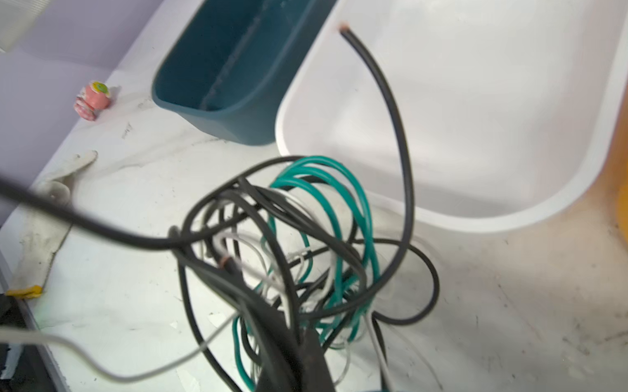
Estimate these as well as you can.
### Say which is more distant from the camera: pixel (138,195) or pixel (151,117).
pixel (151,117)

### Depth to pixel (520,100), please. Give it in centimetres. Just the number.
19.9

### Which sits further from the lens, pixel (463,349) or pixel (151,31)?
pixel (151,31)

